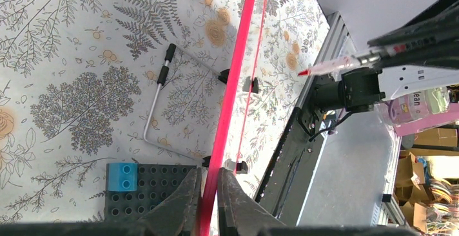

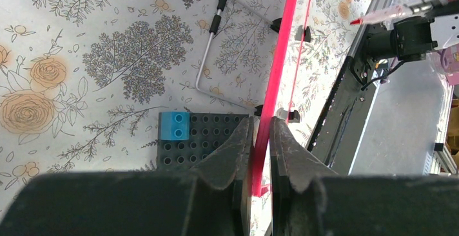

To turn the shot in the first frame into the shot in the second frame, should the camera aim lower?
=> Yes.
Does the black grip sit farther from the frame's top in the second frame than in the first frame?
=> No.
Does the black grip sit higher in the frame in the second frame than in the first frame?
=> Yes.
